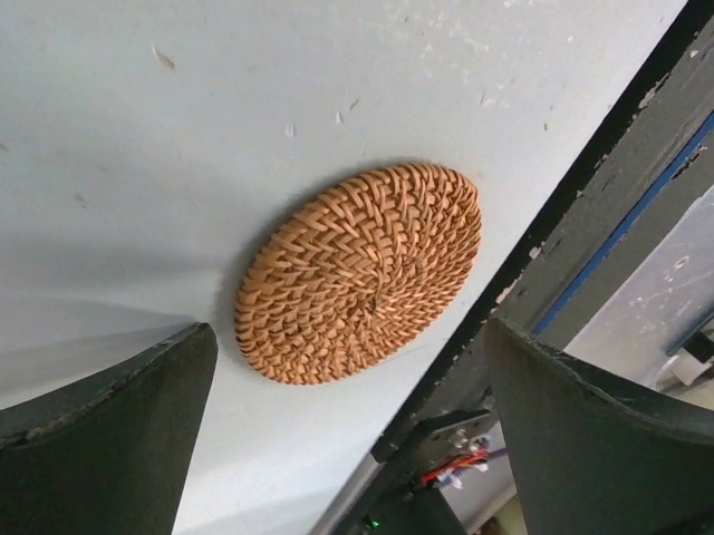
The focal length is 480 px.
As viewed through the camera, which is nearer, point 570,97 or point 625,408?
point 625,408

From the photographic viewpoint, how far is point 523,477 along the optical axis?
0.116 m

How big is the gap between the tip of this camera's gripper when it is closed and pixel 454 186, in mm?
59

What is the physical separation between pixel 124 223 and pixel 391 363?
0.149 m

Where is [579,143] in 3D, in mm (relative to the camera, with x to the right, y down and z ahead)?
(86, -48, 185)

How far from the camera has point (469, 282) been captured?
215 mm

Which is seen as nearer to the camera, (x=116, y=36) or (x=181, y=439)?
(x=116, y=36)

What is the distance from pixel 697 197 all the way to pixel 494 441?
251 mm

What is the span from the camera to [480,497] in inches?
21.67

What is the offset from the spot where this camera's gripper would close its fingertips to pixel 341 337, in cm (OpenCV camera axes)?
(-0.3, 0.7, 3.4)

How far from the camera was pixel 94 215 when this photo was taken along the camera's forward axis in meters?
0.107

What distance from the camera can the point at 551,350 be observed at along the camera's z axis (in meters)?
0.110

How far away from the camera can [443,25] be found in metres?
0.120

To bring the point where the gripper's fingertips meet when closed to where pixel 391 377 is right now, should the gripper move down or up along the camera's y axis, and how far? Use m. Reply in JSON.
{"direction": "down", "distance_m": 0.036}

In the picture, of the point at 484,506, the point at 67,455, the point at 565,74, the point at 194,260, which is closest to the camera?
the point at 67,455

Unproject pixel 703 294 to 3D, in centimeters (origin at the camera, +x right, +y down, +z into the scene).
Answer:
(32.1, 2.5, 44.5)

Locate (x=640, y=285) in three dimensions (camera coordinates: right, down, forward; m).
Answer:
(0.194, 0.013, 0.329)

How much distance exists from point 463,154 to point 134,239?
102mm

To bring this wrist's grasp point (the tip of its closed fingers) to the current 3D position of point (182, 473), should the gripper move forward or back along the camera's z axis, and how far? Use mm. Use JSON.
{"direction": "back", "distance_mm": 28}

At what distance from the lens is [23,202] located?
97 mm

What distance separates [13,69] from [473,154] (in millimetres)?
124

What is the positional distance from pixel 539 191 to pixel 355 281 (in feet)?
0.286

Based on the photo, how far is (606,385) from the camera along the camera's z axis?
0.090 meters

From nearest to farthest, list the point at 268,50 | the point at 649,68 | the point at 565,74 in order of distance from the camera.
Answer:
the point at 268,50, the point at 565,74, the point at 649,68

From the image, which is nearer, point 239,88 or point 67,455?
point 67,455

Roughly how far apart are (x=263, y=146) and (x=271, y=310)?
0.186 ft

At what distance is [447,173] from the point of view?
15.4 centimetres
